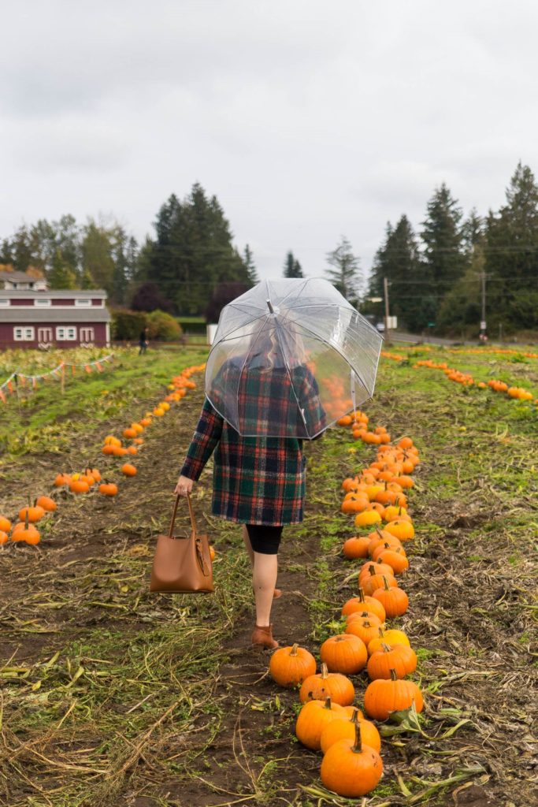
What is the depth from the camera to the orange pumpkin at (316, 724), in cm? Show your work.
Edge pixels: (330, 699), (300, 743)
True size across the line of sight ≈ 23.0 cm
Apparent size = √((330 − 300)² + (743 − 699)²) = 53 px
Focal length ≈ 710 px
Depth = focal length × true size / apparent size = 710 × 23.0 / 53 = 308.1 cm
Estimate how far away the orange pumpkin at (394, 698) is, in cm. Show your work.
Edge pixels: (363, 699), (423, 699)
True size across the line of sight ≈ 27.5 cm
Apparent size = 423 − 363 = 60 px
Depth = focal length × true size / apparent size = 710 × 27.5 / 60 = 325.4 cm
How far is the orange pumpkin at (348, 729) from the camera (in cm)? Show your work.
Edge pixels: (320, 739), (380, 739)
True size across the line of sight ≈ 24.6 cm
Apparent size = 380 − 320 = 60 px
Depth = focal length × true size / apparent size = 710 × 24.6 / 60 = 291.1 cm
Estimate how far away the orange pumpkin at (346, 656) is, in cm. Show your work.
Edge pixels: (319, 654), (367, 654)
True size across the line of sight ≈ 24.7 cm
Apparent size = 367 − 319 = 48 px
Depth = focal length × true size / apparent size = 710 × 24.7 / 48 = 365.4 cm
